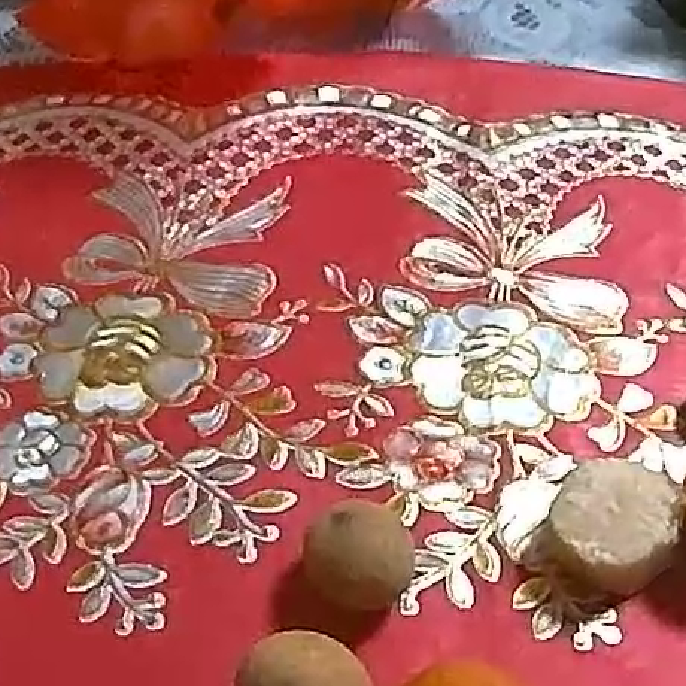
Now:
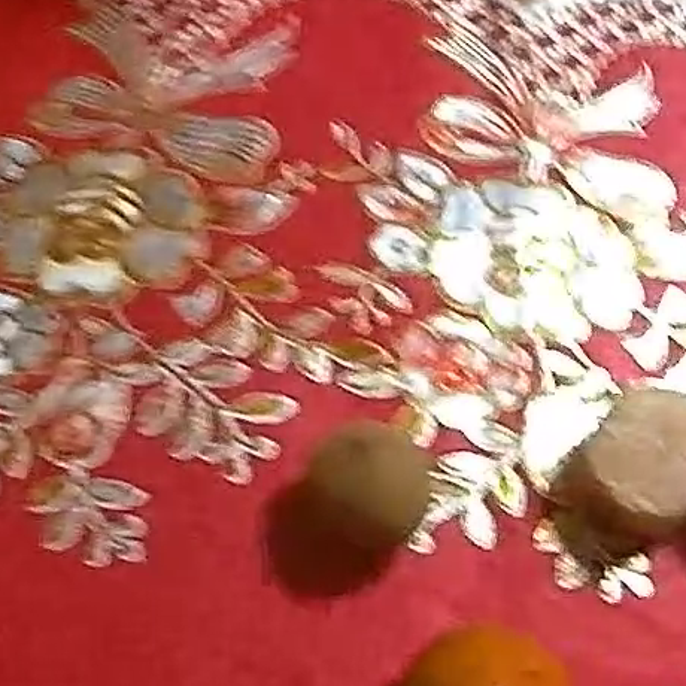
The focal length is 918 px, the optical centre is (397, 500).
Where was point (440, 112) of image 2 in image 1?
[417, 251]
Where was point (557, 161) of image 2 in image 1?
[520, 285]
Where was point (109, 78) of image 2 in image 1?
[130, 235]
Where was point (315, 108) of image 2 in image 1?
[308, 253]
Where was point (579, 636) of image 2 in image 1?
[555, 680]
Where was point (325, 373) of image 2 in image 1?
[321, 470]
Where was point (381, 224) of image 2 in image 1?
[367, 346]
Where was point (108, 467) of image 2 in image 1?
[133, 553]
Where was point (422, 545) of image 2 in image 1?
[409, 608]
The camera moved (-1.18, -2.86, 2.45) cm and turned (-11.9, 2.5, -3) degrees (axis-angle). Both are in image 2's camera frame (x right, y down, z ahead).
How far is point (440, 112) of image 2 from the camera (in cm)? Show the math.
In image 1: (417, 251)
Lens distortion: too large to triangulate
Depth ≈ 23.5 cm
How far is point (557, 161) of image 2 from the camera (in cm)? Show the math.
In image 1: (520, 285)
Lens distortion: too large to triangulate
Depth ≈ 23.3 cm
